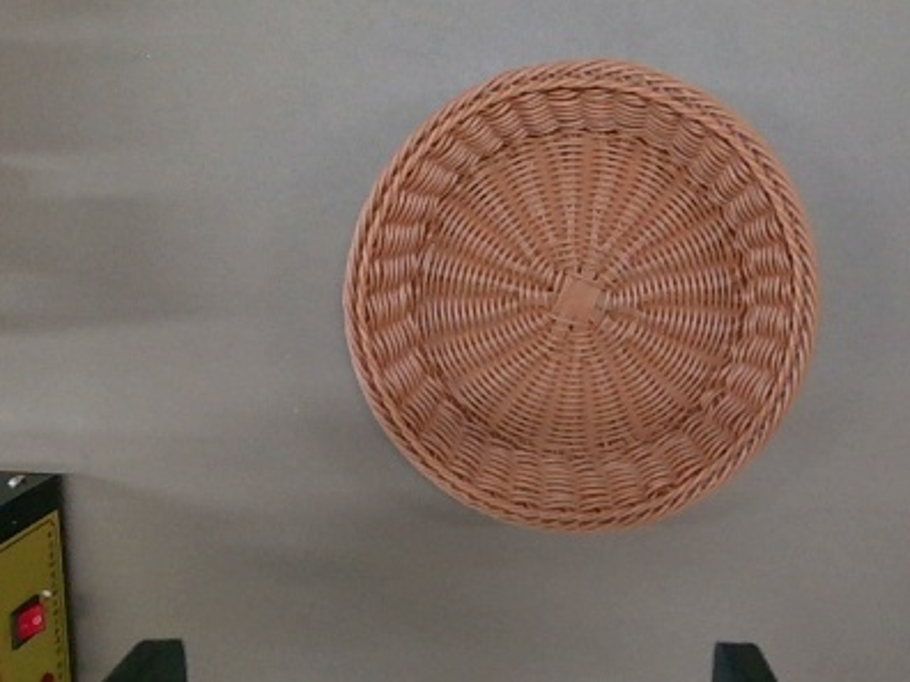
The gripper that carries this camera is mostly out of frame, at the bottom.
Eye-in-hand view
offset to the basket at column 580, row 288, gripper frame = right 2.1 in; up 1.3 in; forward 17.5 in
